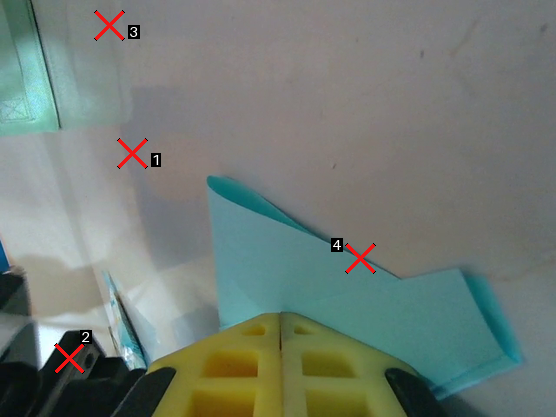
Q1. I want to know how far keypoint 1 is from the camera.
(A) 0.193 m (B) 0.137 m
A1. A

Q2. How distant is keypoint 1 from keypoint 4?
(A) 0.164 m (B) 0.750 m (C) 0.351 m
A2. A

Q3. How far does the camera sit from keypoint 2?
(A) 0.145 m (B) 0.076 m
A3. A

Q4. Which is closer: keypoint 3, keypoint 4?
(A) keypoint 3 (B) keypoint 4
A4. B

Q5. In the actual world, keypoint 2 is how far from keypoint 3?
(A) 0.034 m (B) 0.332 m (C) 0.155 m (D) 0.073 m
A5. C

